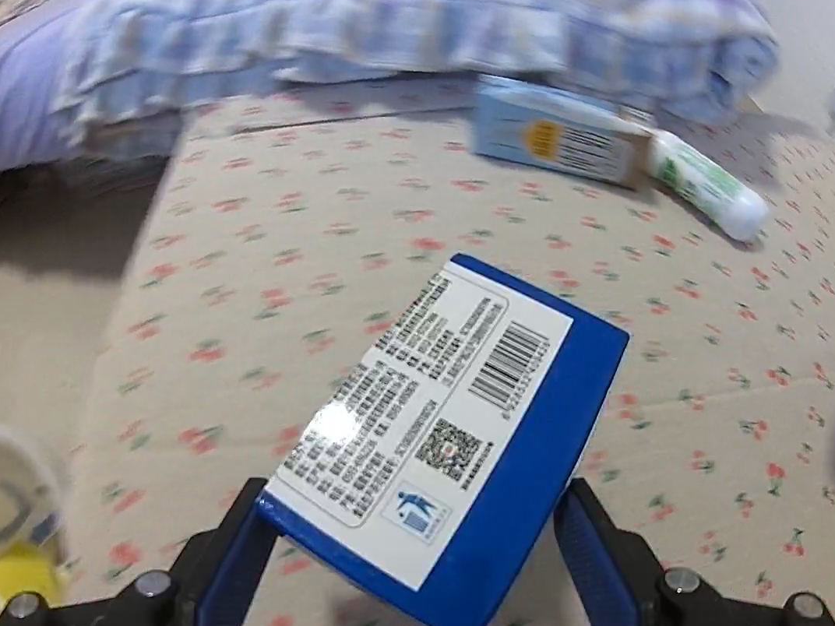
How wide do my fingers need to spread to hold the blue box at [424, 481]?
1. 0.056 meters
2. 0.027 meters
1. 0.056 meters
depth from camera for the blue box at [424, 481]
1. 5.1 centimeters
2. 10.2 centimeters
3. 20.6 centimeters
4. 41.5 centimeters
2. 10.2 centimeters
